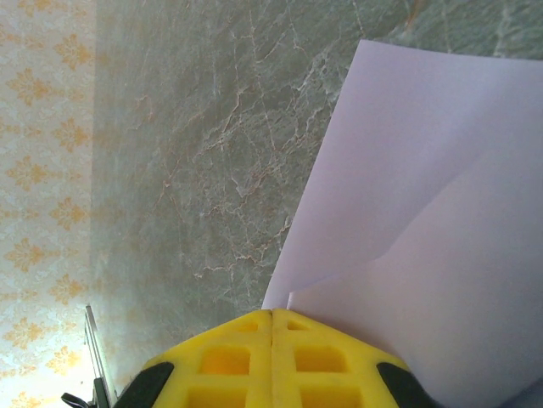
In this wrist-cam shot, is the partly folded lilac paper at column 407, row 213 right of the fingers? yes
Point the gripper at the partly folded lilac paper at column 407, row 213: going by the camera picture, up or down? up
